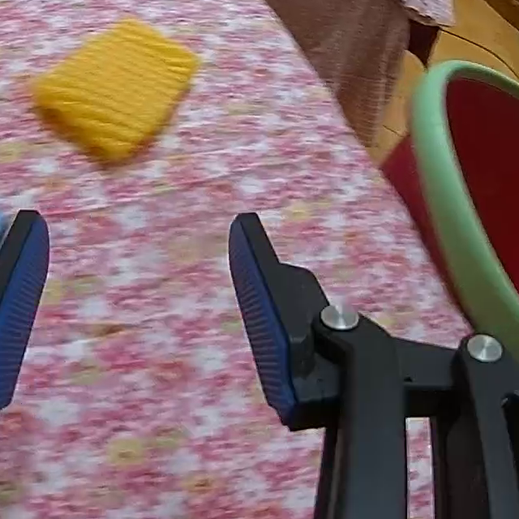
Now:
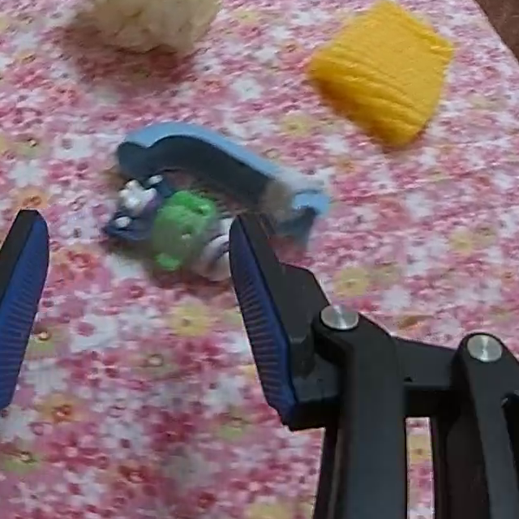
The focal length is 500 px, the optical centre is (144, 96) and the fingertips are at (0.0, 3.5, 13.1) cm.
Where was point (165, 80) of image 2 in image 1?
out of view
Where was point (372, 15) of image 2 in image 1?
[108, 38]
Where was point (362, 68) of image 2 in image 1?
[75, 92]
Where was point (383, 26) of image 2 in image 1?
[115, 47]
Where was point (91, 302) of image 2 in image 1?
out of view
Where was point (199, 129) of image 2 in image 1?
out of view
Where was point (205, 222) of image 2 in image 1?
out of view
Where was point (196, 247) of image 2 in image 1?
out of view
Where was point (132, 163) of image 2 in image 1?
out of view
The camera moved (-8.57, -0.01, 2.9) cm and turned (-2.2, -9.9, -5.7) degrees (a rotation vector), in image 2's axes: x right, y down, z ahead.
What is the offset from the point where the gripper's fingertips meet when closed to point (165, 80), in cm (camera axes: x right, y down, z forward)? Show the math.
Match in image 1: out of view, so can't triangulate
Estimated depth ≈ 20.4 cm
Right of the camera = (x - centre x) * depth / focal length = (165 - 144) * 20.4 / 500 = 0.9 cm
Down from the camera = (y - centre y) * depth / focal length = (80 - 96) * 20.4 / 500 = -0.7 cm
Offset = (right, down, depth) - fingertips = (0.9, -0.7, 20.4) - (0.0, 3.5, 13.1) = (0.9, -4.2, 7.3) cm
Between the fingers? no
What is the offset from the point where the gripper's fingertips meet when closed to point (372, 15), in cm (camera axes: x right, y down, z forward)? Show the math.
Match in image 1: (108, 38)
Lens distortion: too large to triangulate
Estimated depth ≈ 23.0 cm
Right of the camera ≈ 11.4 cm
Down from the camera ≈ -4.0 cm
Offset = (right, down, depth) - fingertips = (11.4, -4.0, 23.0) - (0.0, 3.5, 13.1) = (11.4, -7.5, 9.9) cm
Between the fingers? no
